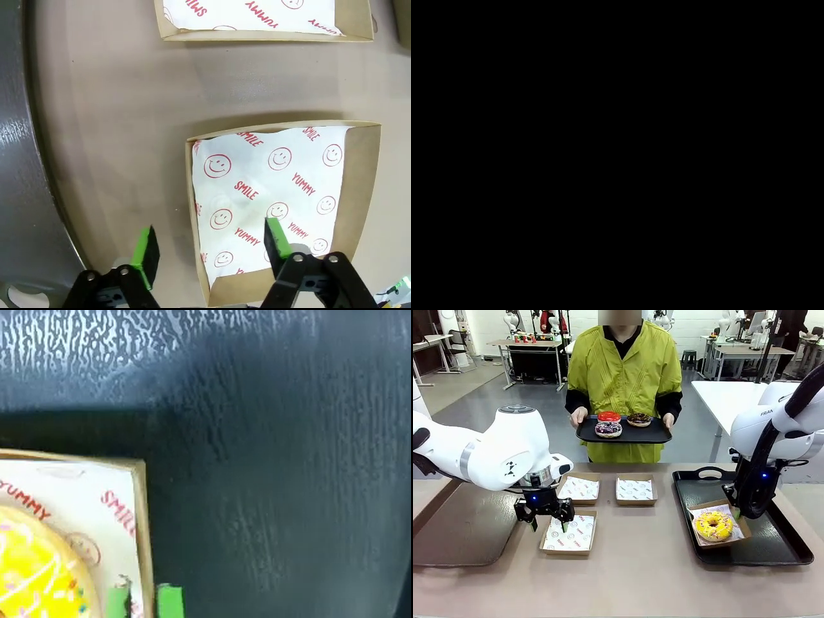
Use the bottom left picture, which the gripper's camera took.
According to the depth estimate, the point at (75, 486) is 147 mm from the camera.
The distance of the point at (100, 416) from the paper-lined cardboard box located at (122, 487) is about 45 mm.
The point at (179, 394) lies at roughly 179 mm from the camera.
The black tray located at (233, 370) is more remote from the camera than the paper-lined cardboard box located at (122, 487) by 31 mm.
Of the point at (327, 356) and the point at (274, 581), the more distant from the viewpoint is the point at (274, 581).
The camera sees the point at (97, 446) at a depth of 184 mm.
